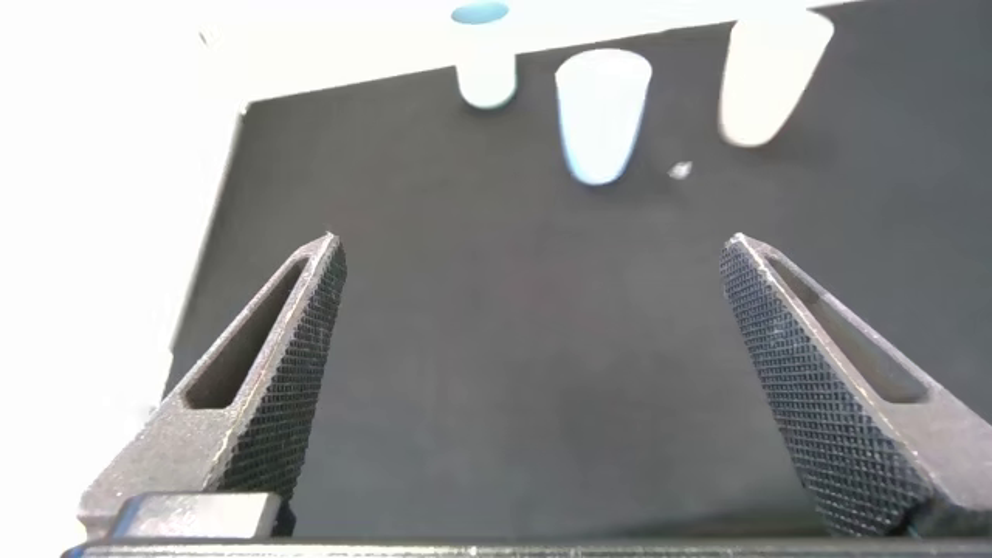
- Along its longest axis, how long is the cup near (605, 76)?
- 11.9 cm
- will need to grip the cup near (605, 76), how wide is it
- 7.0 cm
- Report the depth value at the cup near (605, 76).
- 46.0 cm
